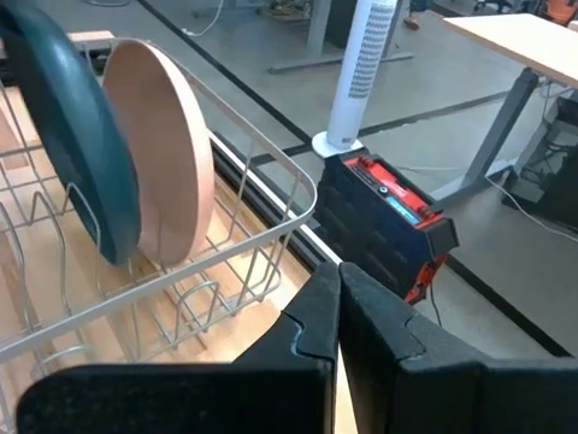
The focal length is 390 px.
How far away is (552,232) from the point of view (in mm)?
1873

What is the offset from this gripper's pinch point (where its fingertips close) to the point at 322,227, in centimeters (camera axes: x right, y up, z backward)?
(11.6, -2.2, -143.9)

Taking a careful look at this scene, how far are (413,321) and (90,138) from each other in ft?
0.75

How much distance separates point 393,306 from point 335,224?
1411 mm

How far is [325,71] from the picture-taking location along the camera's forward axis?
289.6cm

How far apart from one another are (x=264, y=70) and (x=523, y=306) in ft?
7.14

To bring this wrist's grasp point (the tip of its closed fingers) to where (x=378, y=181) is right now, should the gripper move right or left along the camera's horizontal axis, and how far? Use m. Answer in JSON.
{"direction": "right", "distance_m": 0.287}

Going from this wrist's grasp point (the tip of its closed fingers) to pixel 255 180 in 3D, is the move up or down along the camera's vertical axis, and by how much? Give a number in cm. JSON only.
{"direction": "up", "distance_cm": 6.3}

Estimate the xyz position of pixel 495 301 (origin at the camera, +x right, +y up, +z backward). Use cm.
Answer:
(82.0, -33.7, -150.6)

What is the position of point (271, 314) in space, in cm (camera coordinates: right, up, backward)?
(-1.6, -9.0, -36.9)

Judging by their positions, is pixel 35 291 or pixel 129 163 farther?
pixel 35 291

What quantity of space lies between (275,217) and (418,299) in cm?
108.9

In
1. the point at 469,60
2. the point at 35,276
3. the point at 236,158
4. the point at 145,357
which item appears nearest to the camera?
the point at 145,357

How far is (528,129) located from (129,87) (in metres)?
2.28

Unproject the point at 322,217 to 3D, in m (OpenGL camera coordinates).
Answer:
(0.132, -0.002, -1.530)

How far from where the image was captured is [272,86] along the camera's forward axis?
8.545 ft

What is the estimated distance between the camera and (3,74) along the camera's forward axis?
0.59 metres

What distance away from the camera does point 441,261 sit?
1248 mm

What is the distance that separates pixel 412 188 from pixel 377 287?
4.223 ft

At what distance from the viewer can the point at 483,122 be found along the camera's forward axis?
2.63 metres

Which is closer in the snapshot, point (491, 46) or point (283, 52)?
point (491, 46)

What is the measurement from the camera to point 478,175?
6.434ft

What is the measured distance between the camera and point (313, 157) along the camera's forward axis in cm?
204.6

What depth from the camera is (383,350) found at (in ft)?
0.21

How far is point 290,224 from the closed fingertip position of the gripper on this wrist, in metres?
0.15

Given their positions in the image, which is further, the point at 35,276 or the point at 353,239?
the point at 353,239

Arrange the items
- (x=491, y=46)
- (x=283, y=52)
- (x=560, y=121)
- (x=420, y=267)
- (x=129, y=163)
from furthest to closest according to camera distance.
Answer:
1. (x=283, y=52)
2. (x=560, y=121)
3. (x=491, y=46)
4. (x=420, y=267)
5. (x=129, y=163)
